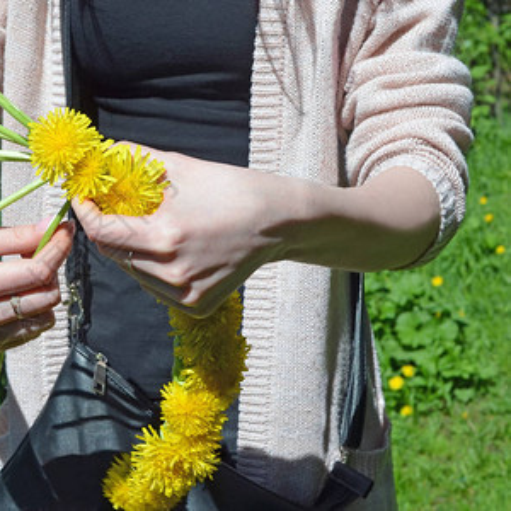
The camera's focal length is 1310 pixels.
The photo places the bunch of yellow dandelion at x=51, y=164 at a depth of 26.8 inches.
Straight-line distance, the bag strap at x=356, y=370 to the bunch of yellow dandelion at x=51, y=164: 10.6 inches.
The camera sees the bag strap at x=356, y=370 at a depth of 32.6 inches.
